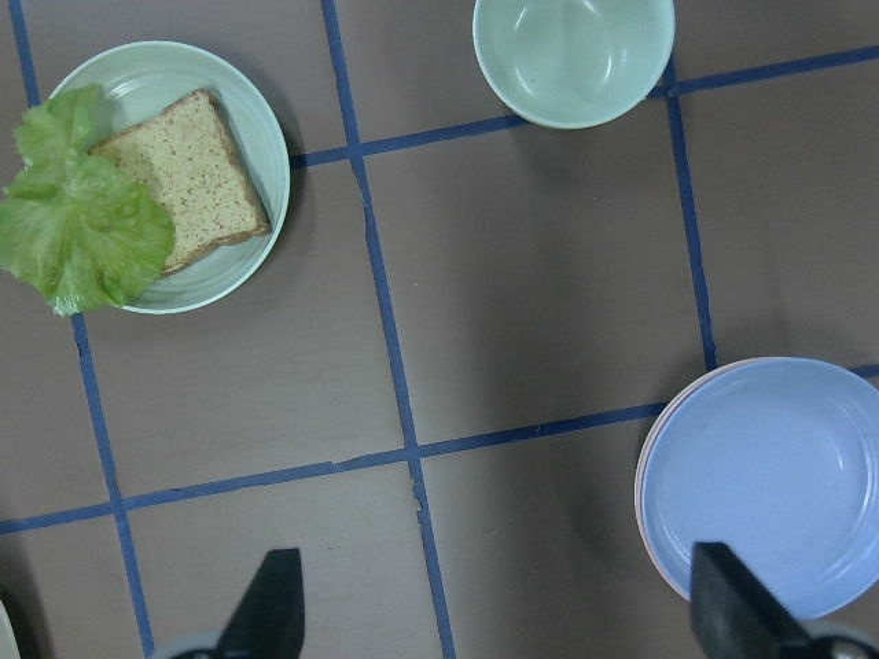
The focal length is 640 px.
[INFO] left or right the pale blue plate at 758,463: right
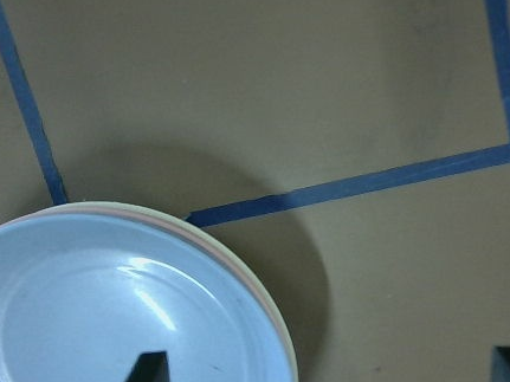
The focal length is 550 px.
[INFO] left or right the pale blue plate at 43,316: left
